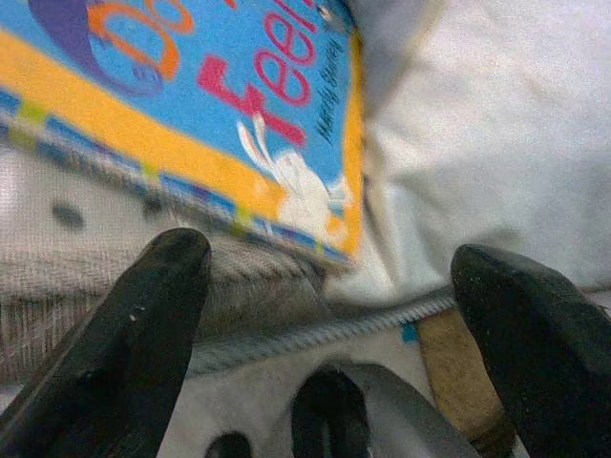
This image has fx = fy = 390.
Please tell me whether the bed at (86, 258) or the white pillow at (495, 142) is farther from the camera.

the white pillow

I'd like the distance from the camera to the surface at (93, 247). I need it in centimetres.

9.7 cm

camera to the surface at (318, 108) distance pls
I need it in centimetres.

15.5 cm

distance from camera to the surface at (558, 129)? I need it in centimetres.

12.3 cm

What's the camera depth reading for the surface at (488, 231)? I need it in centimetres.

13.6 cm

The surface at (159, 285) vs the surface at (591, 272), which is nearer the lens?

the surface at (159, 285)

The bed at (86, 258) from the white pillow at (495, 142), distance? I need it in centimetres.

12.5 cm

